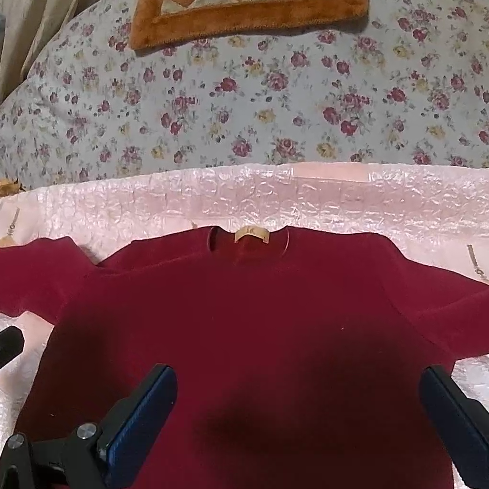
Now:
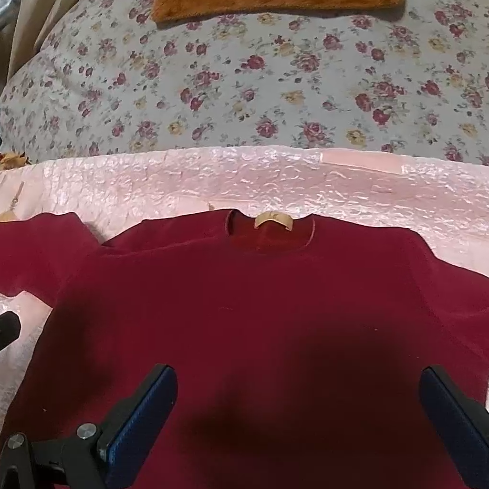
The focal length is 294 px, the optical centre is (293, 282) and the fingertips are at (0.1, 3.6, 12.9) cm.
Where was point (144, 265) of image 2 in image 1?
[135, 282]
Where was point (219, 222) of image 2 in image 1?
[202, 239]
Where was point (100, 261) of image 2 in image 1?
[96, 280]
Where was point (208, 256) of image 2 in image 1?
[191, 271]
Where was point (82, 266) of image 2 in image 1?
[80, 286]
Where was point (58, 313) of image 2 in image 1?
[60, 329]
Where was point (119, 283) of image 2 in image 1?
[113, 299]
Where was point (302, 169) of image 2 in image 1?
[275, 185]
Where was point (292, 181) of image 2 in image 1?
[267, 196]
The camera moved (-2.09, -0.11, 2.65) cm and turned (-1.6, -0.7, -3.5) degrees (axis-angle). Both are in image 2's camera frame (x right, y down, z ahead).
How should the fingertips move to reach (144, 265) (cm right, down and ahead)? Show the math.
Match in image 1: (135, 282)
Lens distortion: too large to triangulate
Depth ≈ 23.7 cm
Right of the camera ≈ -13.2 cm
Down from the camera ≈ -1.6 cm
Offset = (right, down, depth) − fingertips = (-13.2, -1.6, 23.7) − (0.1, 3.6, 12.9) = (-13.3, -5.2, 10.8) cm
Between the fingers? no
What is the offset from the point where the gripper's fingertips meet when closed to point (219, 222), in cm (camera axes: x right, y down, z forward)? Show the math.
Match in image 1: (202, 239)
Lens distortion: too large to triangulate
Depth ≈ 32.9 cm
Right of the camera ≈ -8.5 cm
Down from the camera ≈ -7.0 cm
Offset = (right, down, depth) − fingertips = (-8.5, -7.0, 32.9) − (0.1, 3.6, 12.9) = (-8.6, -10.6, 20.0) cm
Between the fingers? no
